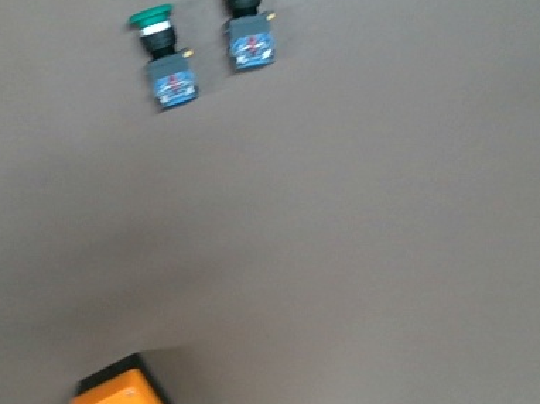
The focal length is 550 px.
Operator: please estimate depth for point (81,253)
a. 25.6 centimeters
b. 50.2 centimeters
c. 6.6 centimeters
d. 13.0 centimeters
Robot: b
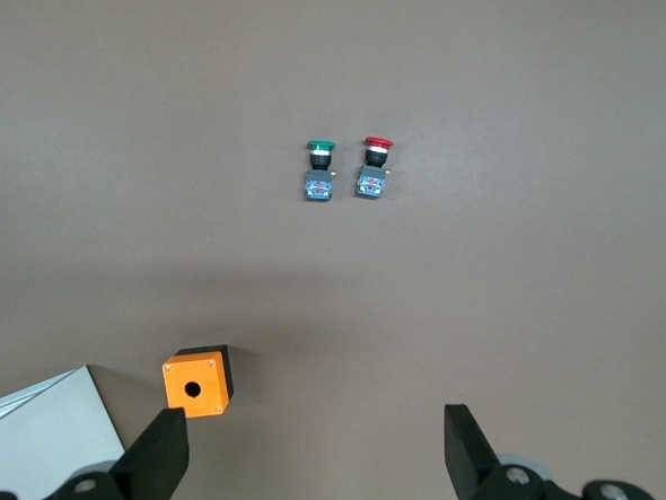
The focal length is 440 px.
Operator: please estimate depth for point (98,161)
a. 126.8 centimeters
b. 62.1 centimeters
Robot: b
